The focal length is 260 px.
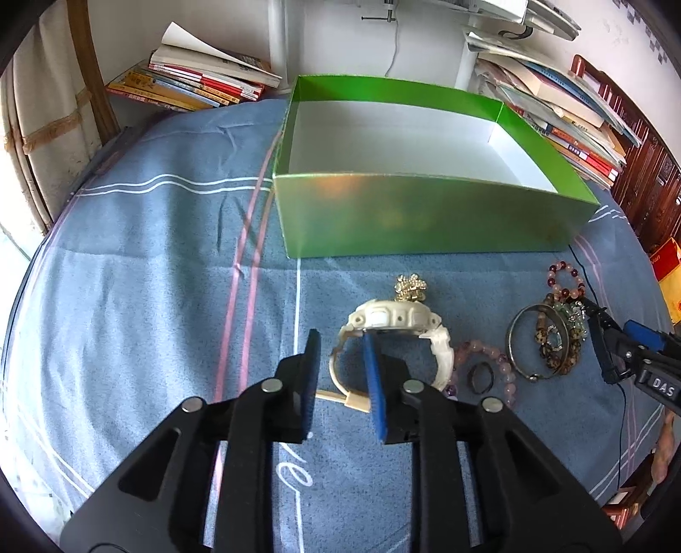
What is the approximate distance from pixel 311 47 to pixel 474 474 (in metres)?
0.601

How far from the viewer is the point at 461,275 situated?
184mm

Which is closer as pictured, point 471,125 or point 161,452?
point 161,452

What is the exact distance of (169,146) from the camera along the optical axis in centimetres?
27.9

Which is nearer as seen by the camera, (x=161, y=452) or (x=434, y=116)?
(x=161, y=452)

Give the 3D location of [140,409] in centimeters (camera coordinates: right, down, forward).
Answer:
(-13.2, 9.2, 11.6)

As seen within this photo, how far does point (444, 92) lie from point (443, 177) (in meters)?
0.218

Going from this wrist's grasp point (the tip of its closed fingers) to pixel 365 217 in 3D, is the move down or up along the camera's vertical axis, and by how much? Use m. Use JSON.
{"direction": "up", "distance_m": 0.066}

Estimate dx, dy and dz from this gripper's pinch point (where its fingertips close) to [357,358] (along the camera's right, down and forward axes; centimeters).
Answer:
(1.0, 1.8, 1.9)

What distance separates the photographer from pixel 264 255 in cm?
18.7

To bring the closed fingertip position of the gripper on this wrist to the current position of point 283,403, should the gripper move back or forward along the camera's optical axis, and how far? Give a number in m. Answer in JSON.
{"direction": "back", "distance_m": 0.057}

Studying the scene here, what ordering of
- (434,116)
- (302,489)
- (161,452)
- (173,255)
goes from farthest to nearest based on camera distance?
1. (434,116)
2. (173,255)
3. (302,489)
4. (161,452)

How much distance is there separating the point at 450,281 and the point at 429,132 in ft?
0.734

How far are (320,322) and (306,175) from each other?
88 mm

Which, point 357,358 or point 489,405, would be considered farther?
point 357,358

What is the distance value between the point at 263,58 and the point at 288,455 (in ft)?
1.949

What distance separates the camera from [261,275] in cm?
17.8

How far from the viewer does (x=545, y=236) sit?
180 mm

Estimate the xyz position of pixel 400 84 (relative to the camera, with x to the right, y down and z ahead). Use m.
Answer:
(0.070, -0.217, 0.243)

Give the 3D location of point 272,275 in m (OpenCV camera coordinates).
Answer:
(-0.047, 0.004, 0.178)

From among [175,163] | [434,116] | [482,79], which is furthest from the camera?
[482,79]

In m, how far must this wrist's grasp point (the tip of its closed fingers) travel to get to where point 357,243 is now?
0.070

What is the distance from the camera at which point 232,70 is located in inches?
11.39

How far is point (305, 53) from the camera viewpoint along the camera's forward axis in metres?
0.386

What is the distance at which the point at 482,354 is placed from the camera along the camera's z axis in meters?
0.150

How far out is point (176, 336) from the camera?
147mm

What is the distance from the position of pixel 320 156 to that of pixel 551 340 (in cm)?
27.3
